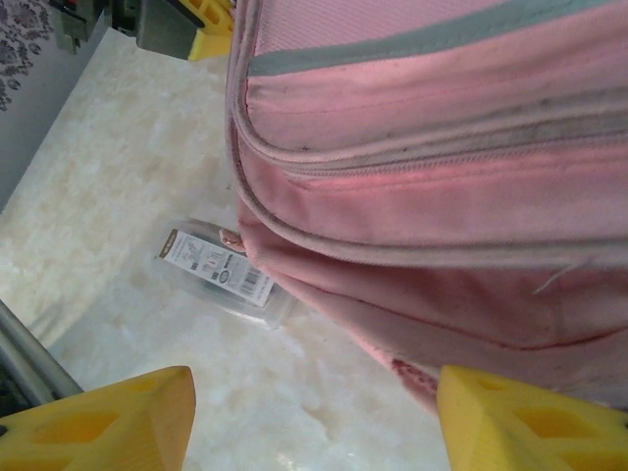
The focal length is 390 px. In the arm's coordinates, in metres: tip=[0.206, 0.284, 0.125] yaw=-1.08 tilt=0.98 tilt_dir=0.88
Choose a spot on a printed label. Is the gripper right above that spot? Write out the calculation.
Printed label: at (221, 270)
Going straight down, the gripper lands at: (426, 397)
Gap right in the image ~ -0.123 m
Gap up in the image ~ 0.080 m
Image right, in the arm's axes = (cos(yaw), sin(yaw)) = (cos(-1.08), sin(-1.08)) = (0.471, -0.882)
Image up, in the arm's axes = (-sin(yaw), cos(yaw)) = (0.882, 0.471)
Move = gap right * image right + gap up * image up = -0.123 * (0.471, -0.882) + 0.080 * (0.882, 0.471) = (0.013, 0.146) m
New position = tip + move = (0.206, 0.284) + (0.013, 0.146) = (0.219, 0.430) m
Distance to move = sqrt(0.013**2 + 0.146**2) = 0.147 m
Lined up (within 0.02 m)? 0.147 >= 0.02, so no
